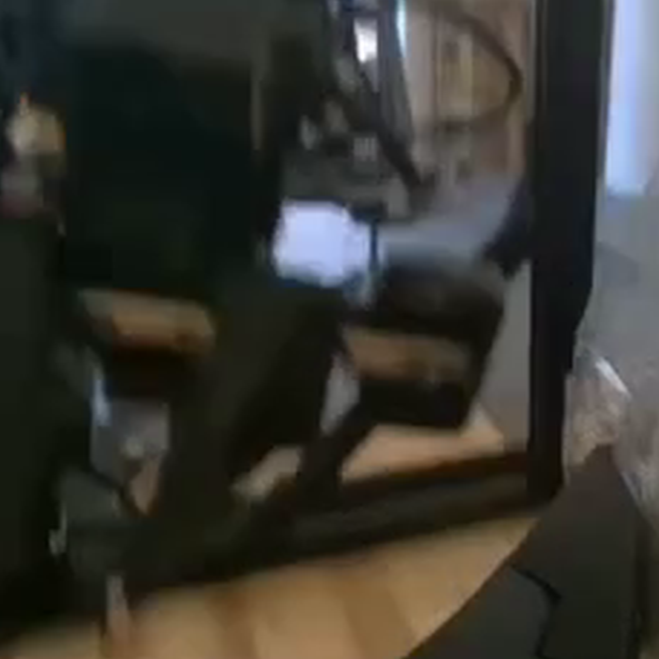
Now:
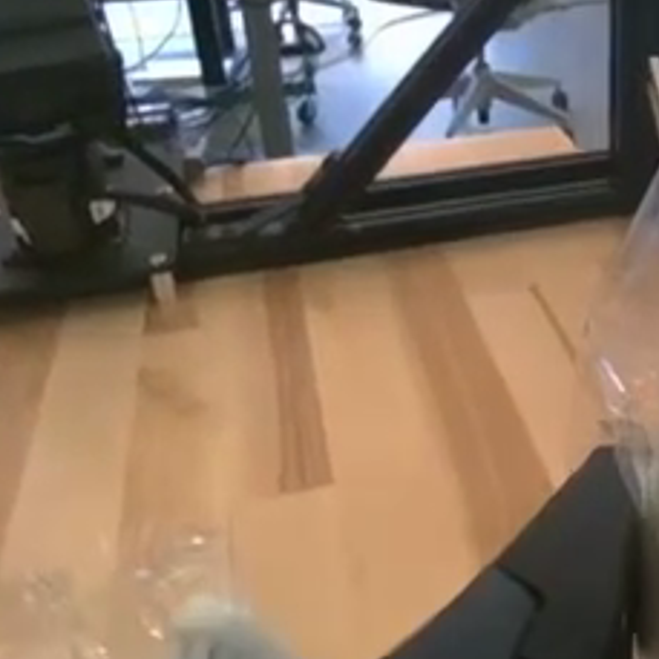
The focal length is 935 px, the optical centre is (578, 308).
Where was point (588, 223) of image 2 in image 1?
[508, 518]
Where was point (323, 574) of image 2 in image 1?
out of view
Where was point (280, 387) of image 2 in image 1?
out of view
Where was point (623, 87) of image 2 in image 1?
[542, 402]
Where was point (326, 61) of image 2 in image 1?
hidden
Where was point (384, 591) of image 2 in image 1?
out of view
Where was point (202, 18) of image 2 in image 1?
hidden
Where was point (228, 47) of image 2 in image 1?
hidden
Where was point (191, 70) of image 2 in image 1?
hidden
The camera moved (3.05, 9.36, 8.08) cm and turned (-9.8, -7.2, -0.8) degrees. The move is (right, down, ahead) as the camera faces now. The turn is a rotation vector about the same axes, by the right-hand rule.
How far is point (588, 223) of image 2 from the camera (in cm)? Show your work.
Same point in image 1: (508, 518)
Lens distortion: small
Without the rotation = (508, 518) rotated by (9.8, 7.2, 0.8) degrees = (624, 354)
Parallax in y = 354 − 223 = 131 px
Pixels from centre = 354 − 308 = 46 px
Depth = (focal length × move down − pixels from centre × move ahead) / parallax = (935 × 9.36 − 46 × 8.08) / 131 = (8751.6 − 371.68) / 131 = 8379.92 / 131 = 64.0 cm
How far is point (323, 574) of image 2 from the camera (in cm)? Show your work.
Same point in image 1: out of view, so can't triangulate
Estimated depth ≈ 35.9 cm
